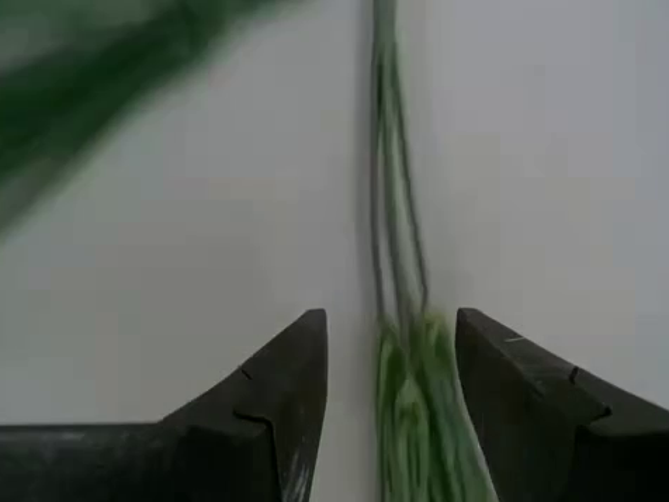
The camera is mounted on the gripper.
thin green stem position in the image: (395, 236)
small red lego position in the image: Not in the image.
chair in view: False.
